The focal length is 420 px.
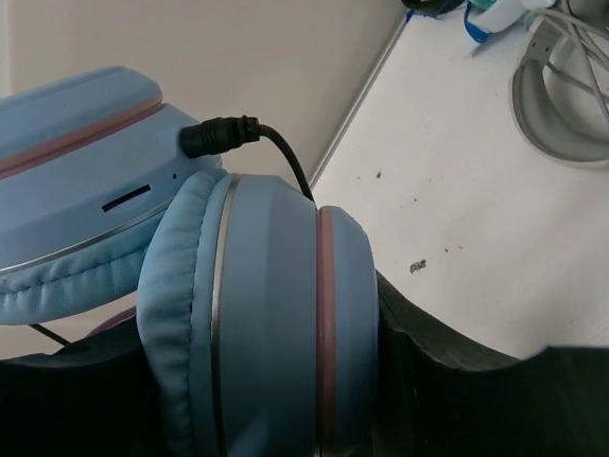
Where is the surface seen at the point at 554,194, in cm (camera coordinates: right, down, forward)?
(23.8, -3.2, 39.0)

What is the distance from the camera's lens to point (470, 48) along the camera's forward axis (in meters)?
0.515

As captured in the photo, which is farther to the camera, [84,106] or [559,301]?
[559,301]

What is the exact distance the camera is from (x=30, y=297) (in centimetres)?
10.2

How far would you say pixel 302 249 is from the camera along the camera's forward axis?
9.5cm

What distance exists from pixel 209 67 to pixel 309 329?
2.078 ft

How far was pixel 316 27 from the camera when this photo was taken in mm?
640

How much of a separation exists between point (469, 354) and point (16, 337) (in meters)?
1.040

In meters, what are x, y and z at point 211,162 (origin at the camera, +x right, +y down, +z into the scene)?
(-0.026, -0.018, 0.116)

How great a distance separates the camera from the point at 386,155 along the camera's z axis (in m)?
0.628

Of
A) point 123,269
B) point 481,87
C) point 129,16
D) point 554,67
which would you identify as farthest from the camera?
point 129,16

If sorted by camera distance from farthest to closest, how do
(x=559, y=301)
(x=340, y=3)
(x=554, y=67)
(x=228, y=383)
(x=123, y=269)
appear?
(x=340, y=3)
(x=554, y=67)
(x=559, y=301)
(x=123, y=269)
(x=228, y=383)

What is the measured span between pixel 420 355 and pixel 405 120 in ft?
1.887

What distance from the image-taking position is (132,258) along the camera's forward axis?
4.17 inches

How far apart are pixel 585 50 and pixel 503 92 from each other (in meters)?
0.136

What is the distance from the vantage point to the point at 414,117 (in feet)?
1.928

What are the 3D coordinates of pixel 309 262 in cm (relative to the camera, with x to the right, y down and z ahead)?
(0.1, 0.8, 9.4)

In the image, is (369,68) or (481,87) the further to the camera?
(369,68)

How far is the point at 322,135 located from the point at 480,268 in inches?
16.93

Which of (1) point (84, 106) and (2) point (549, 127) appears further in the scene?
(2) point (549, 127)

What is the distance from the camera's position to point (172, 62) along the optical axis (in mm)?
619

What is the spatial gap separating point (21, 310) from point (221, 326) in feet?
0.189

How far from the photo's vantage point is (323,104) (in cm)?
74.0
